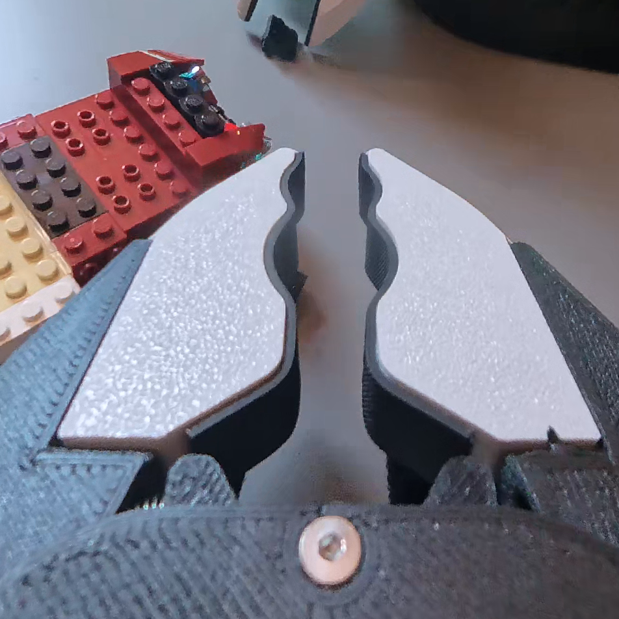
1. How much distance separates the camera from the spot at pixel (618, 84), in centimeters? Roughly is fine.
27
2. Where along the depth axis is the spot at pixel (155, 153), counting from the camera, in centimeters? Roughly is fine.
16
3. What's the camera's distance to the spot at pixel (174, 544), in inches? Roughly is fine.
2
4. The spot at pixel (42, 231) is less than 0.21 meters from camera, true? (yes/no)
Yes
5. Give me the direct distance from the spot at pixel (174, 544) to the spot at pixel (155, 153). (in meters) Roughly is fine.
0.13
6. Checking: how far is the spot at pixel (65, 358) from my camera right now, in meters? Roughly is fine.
0.08
